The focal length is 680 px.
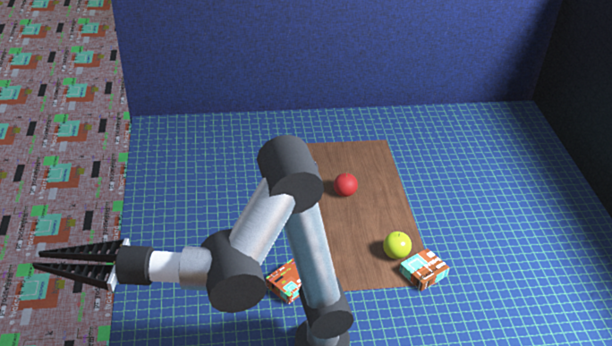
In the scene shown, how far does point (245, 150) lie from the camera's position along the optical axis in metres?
1.812

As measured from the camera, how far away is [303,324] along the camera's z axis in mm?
1345

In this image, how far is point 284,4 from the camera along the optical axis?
177.4cm

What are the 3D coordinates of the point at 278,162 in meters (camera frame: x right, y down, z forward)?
(-0.040, -0.016, 0.991)

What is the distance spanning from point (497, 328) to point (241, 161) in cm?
76.8

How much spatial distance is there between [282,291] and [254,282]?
48.4cm

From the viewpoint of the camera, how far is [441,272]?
147.5 centimetres

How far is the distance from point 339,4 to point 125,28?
0.557 meters

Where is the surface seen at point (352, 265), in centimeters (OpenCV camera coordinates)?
(10.3, 20.6, 151.6)

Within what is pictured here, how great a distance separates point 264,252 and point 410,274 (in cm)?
58.4

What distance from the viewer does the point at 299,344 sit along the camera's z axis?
1309mm

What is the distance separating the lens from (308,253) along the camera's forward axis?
1107 millimetres

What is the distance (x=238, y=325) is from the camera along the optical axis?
54.32 inches

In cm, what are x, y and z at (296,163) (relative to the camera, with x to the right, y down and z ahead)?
(-1.4, -1.4, 98.3)

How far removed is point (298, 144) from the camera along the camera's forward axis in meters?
1.024

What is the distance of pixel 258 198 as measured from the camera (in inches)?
38.91

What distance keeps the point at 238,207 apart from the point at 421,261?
45.8 centimetres

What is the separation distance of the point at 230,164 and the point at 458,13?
2.443 ft
